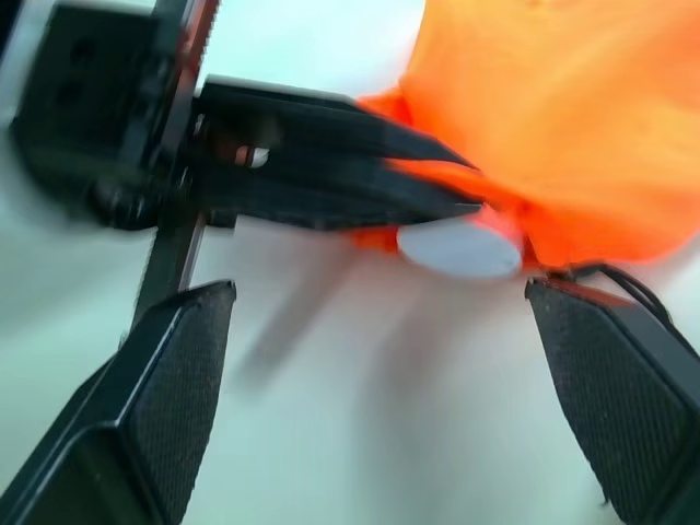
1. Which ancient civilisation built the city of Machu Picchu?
Machu Picchu was built by the Inca.
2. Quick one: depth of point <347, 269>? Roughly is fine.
16 centimeters
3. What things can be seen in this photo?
Some bright orange cloth-like material, a small oval object, a thin dark cord, a black pincer-like tool on a bar, and two dark gripper jaws.
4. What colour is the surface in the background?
White with a pale green tint.
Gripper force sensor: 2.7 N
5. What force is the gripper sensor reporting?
The gripper force sensor reports 2.7 N.
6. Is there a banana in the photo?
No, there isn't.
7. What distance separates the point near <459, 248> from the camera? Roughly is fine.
11 centimeters
